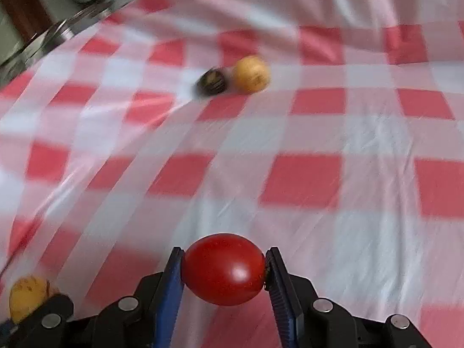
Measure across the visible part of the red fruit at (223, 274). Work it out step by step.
True size ~ 3.0 cm
Edges: (223, 233), (223, 305)
Apparent size = 305 - 233 = 72 px
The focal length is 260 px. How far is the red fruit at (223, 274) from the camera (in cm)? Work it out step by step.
Distance from the camera = focal length * true size / apparent size = 260 * 3.0 / 72 = 10.8 cm
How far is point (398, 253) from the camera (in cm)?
12.1
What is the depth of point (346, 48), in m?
0.267
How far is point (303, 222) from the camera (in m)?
0.159
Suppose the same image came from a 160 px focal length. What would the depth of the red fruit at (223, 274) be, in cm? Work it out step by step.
Distance from the camera = focal length * true size / apparent size = 160 * 3.0 / 72 = 6.7 cm
